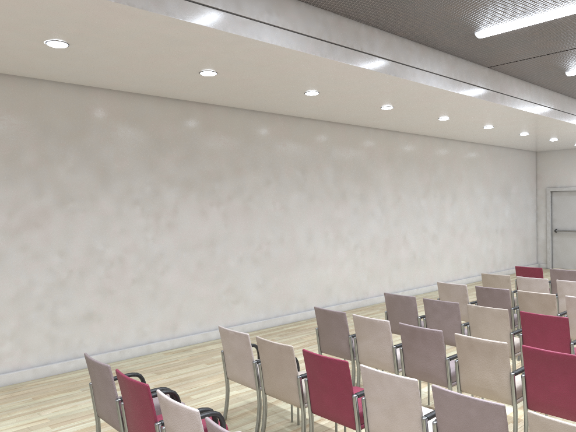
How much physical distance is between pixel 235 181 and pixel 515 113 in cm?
497

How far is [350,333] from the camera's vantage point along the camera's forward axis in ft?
26.2

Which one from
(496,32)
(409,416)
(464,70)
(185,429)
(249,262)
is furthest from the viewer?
(249,262)

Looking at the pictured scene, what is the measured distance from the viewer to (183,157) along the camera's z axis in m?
7.39

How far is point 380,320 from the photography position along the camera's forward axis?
15.9ft

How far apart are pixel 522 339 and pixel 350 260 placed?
4822mm

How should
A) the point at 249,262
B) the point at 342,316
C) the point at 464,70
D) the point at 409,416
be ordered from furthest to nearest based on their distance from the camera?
the point at 249,262 > the point at 464,70 > the point at 342,316 > the point at 409,416

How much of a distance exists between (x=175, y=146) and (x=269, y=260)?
246cm

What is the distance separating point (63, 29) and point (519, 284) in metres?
6.74

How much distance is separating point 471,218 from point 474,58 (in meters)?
6.53

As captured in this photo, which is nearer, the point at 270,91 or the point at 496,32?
the point at 496,32

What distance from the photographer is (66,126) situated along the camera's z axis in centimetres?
628

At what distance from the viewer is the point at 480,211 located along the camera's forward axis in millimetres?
13320

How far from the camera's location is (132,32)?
4.48 meters

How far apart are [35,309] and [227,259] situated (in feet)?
9.16

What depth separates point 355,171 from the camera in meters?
9.97

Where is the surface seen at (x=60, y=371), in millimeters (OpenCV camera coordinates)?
(-2724, 1867, 6190)

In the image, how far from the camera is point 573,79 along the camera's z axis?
8603mm

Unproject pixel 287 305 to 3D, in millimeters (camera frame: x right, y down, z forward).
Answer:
(-6, 1521, 8767)

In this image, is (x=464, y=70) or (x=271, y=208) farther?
(x=271, y=208)

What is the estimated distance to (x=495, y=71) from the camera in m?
7.95

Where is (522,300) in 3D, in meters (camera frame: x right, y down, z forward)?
(2.88, 1.04, 6.37)
